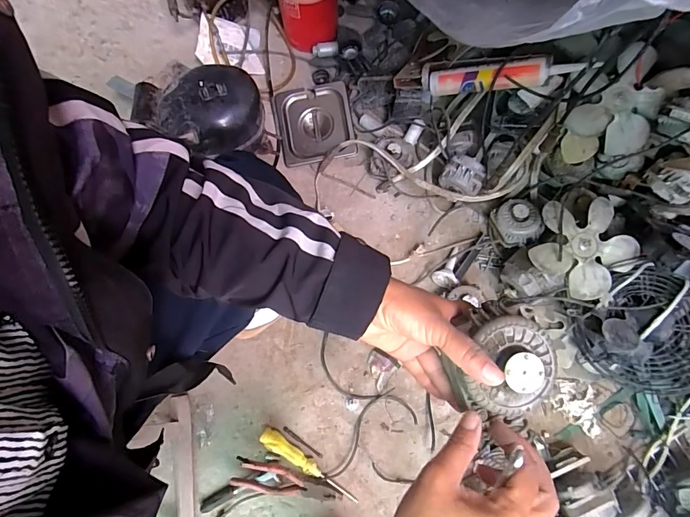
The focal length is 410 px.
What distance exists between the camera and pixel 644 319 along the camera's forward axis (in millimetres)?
719

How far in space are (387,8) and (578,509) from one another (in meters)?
1.053

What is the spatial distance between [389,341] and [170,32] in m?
0.939

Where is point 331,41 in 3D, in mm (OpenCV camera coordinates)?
(-30, -478, 904)

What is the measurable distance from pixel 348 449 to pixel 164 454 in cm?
33.0

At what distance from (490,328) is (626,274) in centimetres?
56.6

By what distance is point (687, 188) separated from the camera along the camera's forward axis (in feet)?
2.275

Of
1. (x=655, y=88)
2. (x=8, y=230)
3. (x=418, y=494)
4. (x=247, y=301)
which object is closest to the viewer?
(x=8, y=230)

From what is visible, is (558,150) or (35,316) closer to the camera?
(35,316)

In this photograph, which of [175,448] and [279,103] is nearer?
[175,448]

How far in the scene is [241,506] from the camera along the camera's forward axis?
72.0 cm

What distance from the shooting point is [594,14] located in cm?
30.8

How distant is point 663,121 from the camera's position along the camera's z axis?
0.680 m

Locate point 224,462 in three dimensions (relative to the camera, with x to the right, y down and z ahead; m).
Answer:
(-0.216, 0.366, 0.734)

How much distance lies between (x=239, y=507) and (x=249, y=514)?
22mm

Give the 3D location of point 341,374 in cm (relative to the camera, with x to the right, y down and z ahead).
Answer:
(-0.7, 22.1, 78.2)

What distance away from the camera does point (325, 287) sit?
319mm

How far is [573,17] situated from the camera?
313mm

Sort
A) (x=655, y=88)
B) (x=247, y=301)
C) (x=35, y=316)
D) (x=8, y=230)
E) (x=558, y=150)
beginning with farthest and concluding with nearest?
(x=558, y=150), (x=655, y=88), (x=247, y=301), (x=35, y=316), (x=8, y=230)

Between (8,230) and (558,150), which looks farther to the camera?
(558,150)

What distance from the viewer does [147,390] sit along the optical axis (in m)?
0.359

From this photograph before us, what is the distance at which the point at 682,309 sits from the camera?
0.720m

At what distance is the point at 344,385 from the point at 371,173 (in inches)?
17.07
